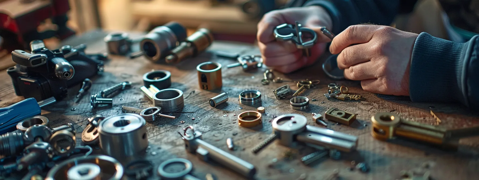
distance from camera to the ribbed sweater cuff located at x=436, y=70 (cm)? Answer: In this image, the depth of the ribbed sweater cuff located at x=436, y=70 is roughly 64.7 cm.
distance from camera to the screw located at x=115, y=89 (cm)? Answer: In this image, the depth of the screw located at x=115, y=89 is roughly 77.1 cm.
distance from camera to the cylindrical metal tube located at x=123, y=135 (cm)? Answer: In this image, the depth of the cylindrical metal tube located at x=123, y=135 is roughly 57.8 cm.
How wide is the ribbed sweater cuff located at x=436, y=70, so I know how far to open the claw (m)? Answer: In reality, the ribbed sweater cuff located at x=436, y=70 is 0.083 m wide.
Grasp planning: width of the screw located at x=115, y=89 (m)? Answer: Edge to edge, the screw located at x=115, y=89 spans 0.011 m.
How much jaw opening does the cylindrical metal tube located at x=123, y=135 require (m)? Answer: The physical width of the cylindrical metal tube located at x=123, y=135 comes out to 0.055 m.
